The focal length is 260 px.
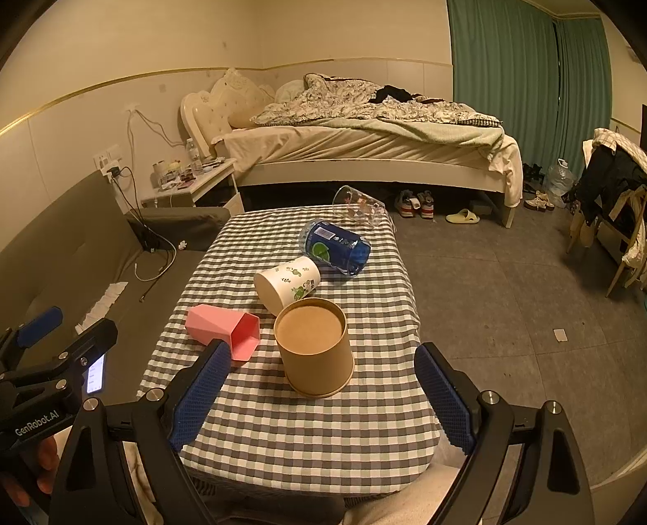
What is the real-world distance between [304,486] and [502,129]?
172.6 centimetres

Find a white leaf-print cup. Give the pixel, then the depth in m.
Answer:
[288,283], 0.343 m

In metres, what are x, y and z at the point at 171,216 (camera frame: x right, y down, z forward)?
(-0.612, -0.192, 0.887)

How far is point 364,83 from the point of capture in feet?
5.39

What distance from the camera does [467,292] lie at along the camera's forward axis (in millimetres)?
1024

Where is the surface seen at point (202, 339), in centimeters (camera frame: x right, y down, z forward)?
(-16.4, 10.3, 30.7)

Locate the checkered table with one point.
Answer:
[315, 413]

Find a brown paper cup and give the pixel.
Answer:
(315, 347)

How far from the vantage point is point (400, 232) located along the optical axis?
1436 mm

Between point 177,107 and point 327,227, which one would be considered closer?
point 327,227

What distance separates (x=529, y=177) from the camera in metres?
2.23

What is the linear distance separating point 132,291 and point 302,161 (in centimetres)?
112.6

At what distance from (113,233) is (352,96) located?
1740 millimetres

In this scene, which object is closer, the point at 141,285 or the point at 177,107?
the point at 141,285

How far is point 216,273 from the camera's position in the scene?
45.9cm

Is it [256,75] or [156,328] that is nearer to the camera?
[156,328]

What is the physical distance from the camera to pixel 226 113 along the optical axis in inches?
61.85

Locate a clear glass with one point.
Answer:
(361, 206)

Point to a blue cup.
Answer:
(336,246)

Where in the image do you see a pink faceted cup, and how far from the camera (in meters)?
[224, 330], 0.280 meters

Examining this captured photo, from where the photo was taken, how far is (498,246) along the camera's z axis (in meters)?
1.26

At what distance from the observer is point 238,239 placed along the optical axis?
542 mm
